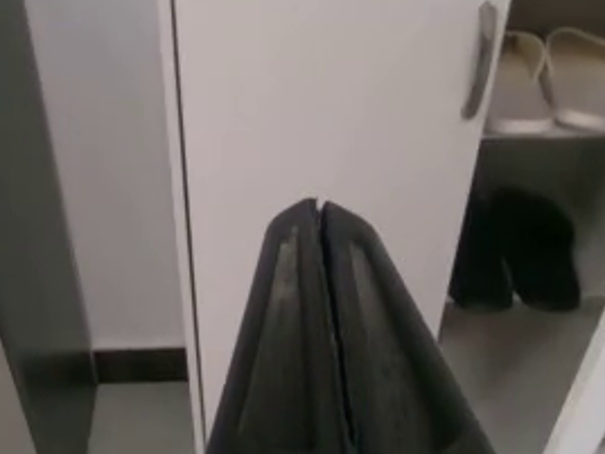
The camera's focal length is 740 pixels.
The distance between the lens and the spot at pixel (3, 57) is 725 millimeters.
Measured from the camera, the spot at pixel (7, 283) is 726 millimeters away.
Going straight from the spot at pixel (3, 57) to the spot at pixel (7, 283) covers 225 millimeters.
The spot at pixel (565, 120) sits 721 millimeters from the camera.
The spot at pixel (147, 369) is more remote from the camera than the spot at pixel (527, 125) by 439 millimeters.
